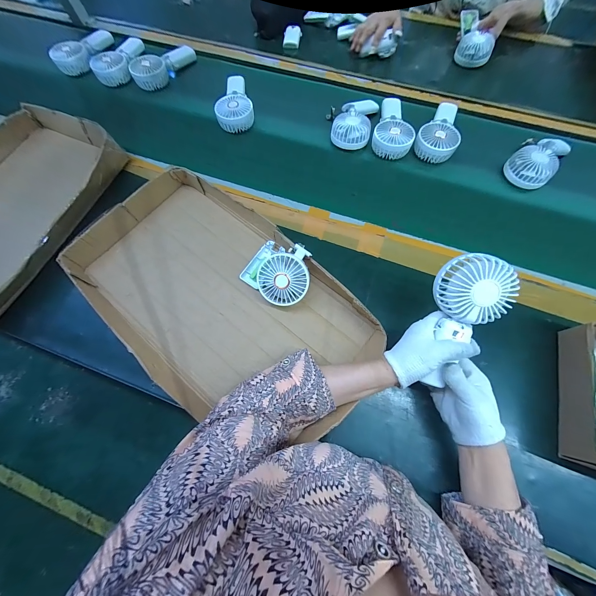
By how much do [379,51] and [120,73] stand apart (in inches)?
27.53

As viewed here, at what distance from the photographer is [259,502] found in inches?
8.13

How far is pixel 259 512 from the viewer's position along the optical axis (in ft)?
0.636

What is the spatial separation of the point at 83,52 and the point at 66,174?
335 mm

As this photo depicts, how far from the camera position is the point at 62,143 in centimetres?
68.1

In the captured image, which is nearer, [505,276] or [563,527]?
[505,276]

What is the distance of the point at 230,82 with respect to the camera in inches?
25.52

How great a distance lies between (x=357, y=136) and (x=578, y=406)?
62.0 cm

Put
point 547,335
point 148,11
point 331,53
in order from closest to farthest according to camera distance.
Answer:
point 547,335 → point 331,53 → point 148,11

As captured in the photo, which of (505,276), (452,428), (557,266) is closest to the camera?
(505,276)

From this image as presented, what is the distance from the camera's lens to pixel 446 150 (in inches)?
21.72

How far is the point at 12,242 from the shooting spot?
683 millimetres

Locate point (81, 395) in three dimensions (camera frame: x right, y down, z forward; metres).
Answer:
(-0.914, 0.413, 1.072)

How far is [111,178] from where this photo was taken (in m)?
0.547

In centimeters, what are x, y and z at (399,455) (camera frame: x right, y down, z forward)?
(15.4, 23.8, 38.5)

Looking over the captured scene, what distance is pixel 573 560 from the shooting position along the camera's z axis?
34.1 cm

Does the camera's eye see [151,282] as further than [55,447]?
No

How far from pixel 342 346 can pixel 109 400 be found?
43.37 inches

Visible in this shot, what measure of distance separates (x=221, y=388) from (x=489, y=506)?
1.283 ft

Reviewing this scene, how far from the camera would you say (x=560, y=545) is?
0.346m

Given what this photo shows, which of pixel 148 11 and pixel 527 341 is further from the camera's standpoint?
pixel 148 11

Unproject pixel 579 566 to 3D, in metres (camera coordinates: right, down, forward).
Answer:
(0.375, 0.358, 0.339)

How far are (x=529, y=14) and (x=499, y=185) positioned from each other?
57.1 centimetres
